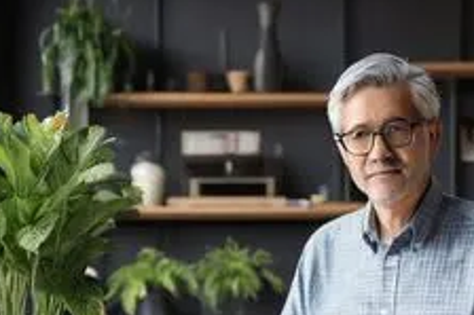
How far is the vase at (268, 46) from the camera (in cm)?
703.5
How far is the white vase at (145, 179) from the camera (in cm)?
695.7
